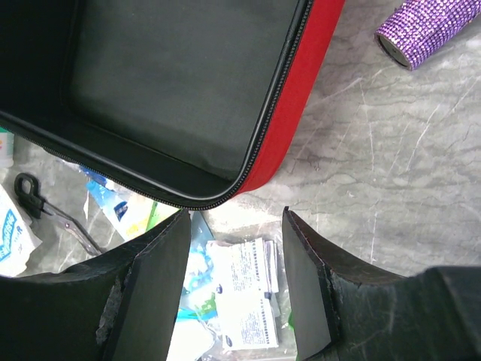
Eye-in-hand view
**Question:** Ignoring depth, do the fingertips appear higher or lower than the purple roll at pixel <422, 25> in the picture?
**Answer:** The fingertips are lower in the picture.

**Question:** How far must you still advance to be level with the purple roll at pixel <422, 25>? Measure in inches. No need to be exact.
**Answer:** About 4 in, forward only.

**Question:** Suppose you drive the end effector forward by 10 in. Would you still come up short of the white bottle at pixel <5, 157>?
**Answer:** no

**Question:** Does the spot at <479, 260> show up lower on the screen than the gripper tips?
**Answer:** Yes.

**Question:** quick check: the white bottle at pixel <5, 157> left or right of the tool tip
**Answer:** Should be left.

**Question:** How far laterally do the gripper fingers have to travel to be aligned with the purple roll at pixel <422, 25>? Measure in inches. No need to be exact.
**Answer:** Just about 4 in right.

